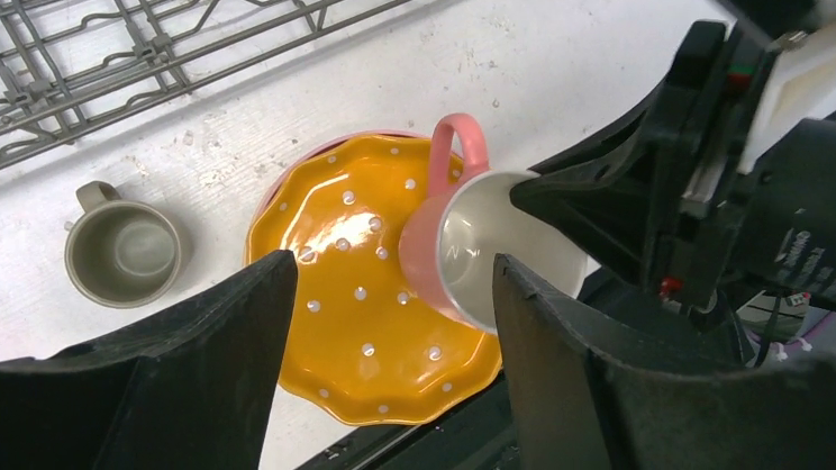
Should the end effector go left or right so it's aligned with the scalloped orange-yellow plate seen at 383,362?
Left

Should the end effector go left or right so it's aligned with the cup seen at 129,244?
Left

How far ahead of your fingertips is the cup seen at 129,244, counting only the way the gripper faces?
4.3 inches

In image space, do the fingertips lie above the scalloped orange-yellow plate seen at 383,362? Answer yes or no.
Yes

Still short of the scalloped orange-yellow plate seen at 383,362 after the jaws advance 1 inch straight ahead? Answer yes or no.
Yes

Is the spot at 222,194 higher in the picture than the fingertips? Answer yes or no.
Yes

